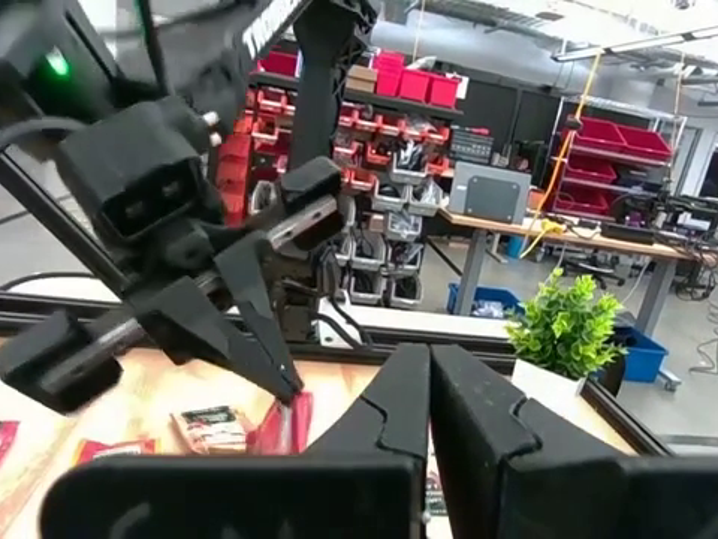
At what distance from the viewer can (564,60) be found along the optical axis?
436.2cm

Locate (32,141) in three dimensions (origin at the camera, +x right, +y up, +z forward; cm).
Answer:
(-15.4, 6.0, 23.2)

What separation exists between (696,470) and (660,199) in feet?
12.862

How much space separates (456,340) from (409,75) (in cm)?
162.9

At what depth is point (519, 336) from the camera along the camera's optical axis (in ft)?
1.621

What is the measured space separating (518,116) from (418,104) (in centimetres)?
202.3

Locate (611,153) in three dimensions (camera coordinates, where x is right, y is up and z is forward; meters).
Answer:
(1.815, 0.834, 3.377)

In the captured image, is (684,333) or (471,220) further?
(684,333)

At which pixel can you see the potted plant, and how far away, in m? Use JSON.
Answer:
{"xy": [567, 333], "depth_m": 0.461}

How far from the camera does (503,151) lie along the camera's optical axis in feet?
12.337

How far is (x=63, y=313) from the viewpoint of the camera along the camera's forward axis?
23.0 centimetres

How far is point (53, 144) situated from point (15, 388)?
4.49 inches

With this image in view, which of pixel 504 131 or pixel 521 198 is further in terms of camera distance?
pixel 504 131

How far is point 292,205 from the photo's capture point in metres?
0.276

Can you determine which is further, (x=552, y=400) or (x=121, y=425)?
(x=552, y=400)

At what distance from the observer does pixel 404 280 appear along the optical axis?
2331 millimetres

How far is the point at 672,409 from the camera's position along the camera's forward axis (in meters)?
2.298

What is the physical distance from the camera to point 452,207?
217.4 cm
